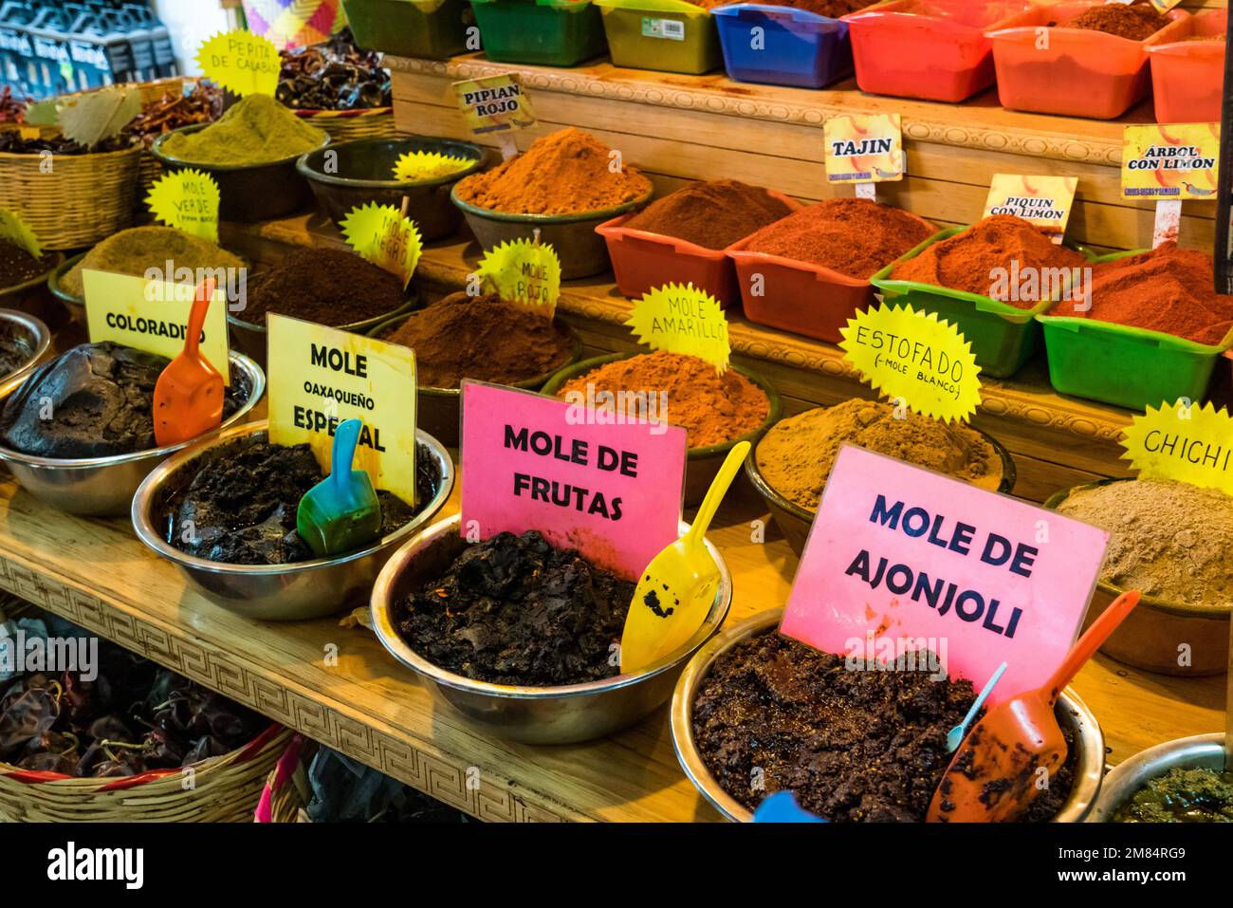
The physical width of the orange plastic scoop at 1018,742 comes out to 7 centimetres.
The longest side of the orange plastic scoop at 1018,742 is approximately 24 centimetres.
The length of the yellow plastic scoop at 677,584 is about 23 centimetres.
